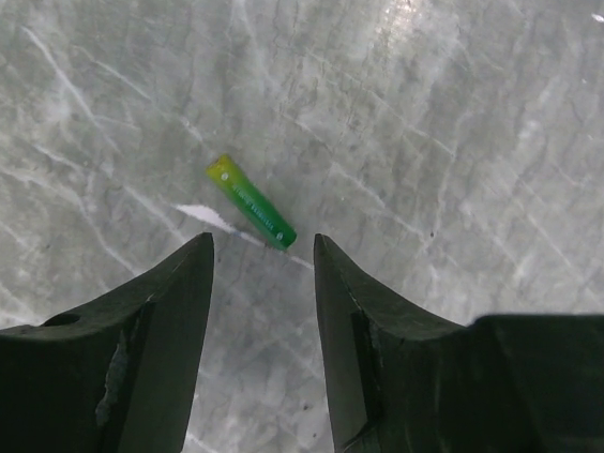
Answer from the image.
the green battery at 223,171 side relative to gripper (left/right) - left
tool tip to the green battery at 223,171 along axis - 2.5cm
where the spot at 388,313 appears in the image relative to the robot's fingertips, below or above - below
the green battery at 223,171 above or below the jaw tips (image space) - above
